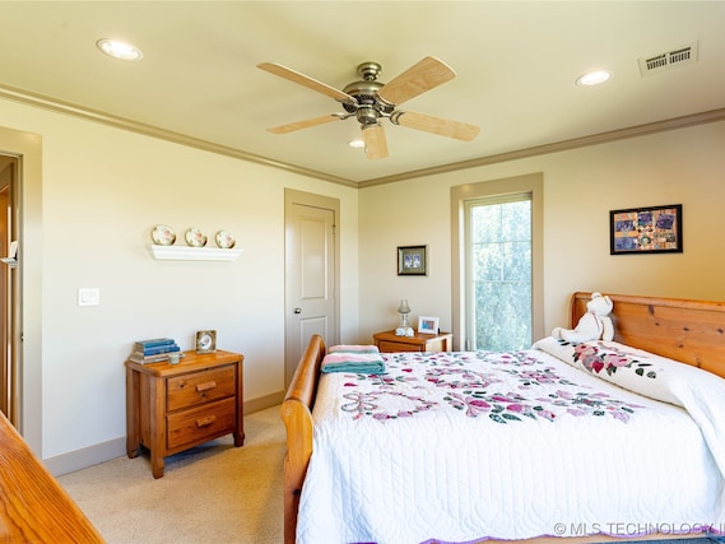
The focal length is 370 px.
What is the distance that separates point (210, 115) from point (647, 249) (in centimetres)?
336

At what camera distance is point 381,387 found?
1958 mm

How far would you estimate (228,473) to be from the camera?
256 cm

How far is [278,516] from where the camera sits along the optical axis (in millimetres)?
2079

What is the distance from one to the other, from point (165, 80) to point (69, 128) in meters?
0.92

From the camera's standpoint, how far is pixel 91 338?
2698 mm

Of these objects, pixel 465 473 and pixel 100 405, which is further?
pixel 100 405

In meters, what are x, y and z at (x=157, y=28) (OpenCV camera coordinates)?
(-0.94, -1.12, 1.76)

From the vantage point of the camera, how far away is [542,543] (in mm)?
1456

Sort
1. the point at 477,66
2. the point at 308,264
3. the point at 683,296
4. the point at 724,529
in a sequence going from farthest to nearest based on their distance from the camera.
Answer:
the point at 308,264, the point at 683,296, the point at 477,66, the point at 724,529

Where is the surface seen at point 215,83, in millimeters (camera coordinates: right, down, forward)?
(-861, -1116, 2244)

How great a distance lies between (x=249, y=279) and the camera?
142 inches

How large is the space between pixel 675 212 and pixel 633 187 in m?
0.33

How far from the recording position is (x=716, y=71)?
197cm

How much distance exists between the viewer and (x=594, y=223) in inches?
117

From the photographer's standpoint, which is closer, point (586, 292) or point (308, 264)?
point (586, 292)

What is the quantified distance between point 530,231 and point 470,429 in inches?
95.9

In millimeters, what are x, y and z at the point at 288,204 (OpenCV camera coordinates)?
(-761, -704, 3923)

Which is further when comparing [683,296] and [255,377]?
[255,377]

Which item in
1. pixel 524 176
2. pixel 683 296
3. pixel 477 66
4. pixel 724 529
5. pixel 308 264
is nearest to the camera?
pixel 724 529

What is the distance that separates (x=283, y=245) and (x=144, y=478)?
2.22m

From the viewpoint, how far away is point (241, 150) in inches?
137

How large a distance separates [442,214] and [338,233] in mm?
1267
